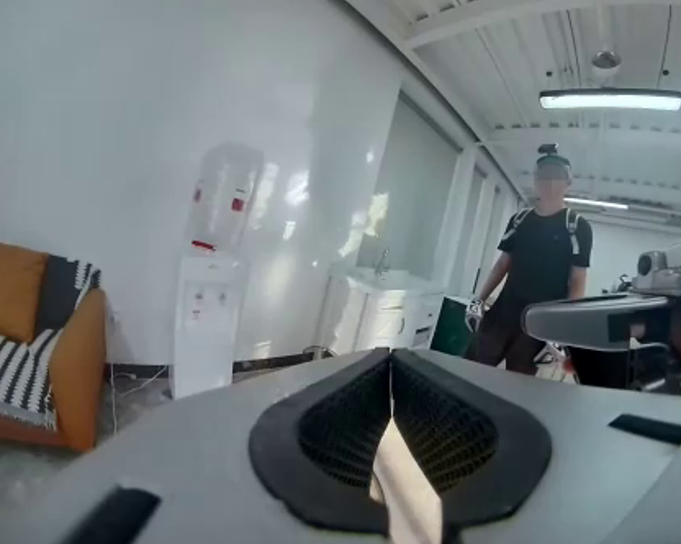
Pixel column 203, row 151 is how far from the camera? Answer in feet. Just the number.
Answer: 3.8
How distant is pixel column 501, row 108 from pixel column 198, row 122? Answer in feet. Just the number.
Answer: 10.1
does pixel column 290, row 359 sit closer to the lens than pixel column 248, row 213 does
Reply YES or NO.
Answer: NO
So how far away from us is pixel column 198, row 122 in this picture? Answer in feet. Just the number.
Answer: 3.6
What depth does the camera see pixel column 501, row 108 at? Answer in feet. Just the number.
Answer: 6.9
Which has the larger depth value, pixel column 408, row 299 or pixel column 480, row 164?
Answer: pixel column 480, row 164
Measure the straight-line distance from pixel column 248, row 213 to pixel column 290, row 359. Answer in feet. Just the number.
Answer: 3.7
